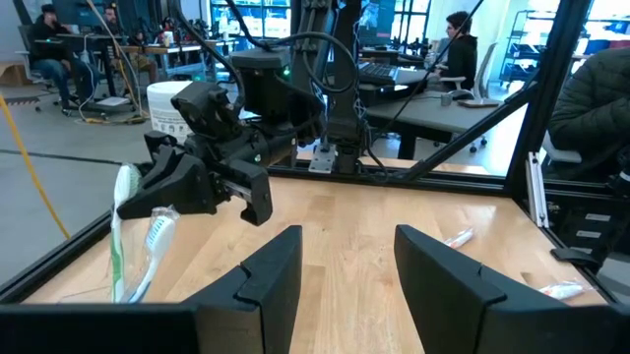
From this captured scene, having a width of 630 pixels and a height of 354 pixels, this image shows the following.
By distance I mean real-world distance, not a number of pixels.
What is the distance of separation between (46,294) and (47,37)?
442.1 cm

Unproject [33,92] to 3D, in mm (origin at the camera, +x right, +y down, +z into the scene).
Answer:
(-3771, -1161, 4197)

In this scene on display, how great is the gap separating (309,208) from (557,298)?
0.39 meters

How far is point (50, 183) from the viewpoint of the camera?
7.813 feet

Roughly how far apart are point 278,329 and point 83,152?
3.58 m

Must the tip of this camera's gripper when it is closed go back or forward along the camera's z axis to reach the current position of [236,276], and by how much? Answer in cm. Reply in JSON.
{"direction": "back", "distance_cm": 4.0}

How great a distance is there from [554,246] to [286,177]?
50.8 centimetres

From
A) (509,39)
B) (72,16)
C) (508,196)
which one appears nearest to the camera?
(508,196)

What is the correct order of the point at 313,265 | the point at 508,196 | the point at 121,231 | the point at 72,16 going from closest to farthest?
the point at 121,231, the point at 313,265, the point at 508,196, the point at 72,16

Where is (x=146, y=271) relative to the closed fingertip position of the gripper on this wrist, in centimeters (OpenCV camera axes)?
(-14.1, 5.1, 13.2)

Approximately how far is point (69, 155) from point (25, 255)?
4.939ft

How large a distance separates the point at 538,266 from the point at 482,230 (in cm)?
10.0

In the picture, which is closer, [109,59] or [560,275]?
[560,275]

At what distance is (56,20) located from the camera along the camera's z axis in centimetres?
351.0

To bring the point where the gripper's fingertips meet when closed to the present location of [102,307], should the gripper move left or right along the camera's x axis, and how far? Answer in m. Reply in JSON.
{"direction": "left", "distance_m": 0.035}

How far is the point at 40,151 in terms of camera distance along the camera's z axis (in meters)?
2.87

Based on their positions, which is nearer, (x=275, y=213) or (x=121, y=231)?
(x=121, y=231)

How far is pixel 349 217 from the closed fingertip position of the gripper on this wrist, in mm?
465

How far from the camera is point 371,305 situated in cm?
38.9

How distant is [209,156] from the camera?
0.993ft

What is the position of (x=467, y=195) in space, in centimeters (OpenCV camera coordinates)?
(31.4, 3.2, 66.8)

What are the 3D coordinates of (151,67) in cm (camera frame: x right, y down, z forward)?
(-212.1, -143.8, 403.3)

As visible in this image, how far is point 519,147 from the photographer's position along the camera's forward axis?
2.077 feet

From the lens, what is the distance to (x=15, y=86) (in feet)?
13.57

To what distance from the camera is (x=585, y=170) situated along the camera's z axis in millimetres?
1056

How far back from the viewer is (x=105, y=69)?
3.86m
